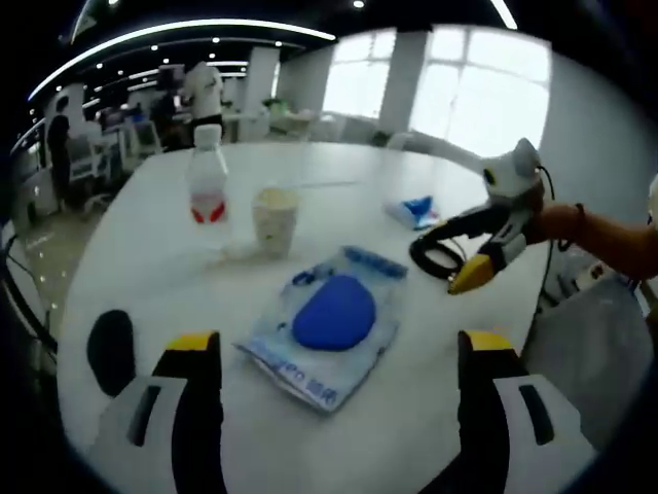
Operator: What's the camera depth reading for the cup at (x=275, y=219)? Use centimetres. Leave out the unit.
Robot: 25.7
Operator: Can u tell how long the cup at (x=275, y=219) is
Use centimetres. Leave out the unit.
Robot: 9.5
